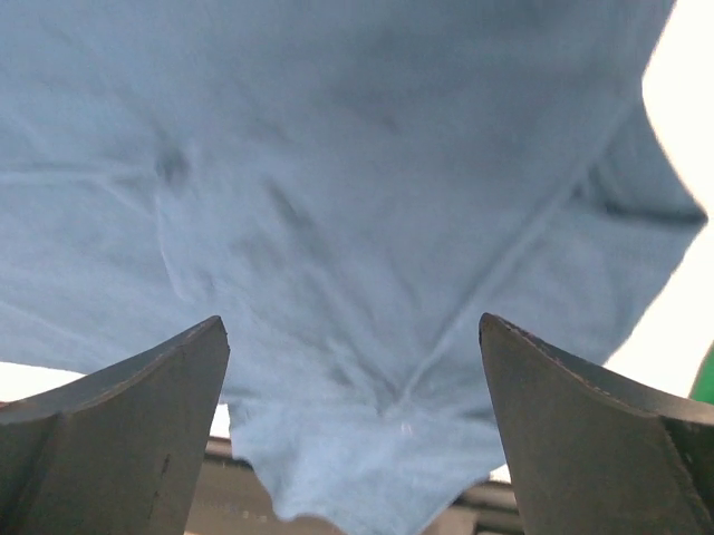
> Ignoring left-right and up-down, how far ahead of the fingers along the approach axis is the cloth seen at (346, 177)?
Around 8.6 cm
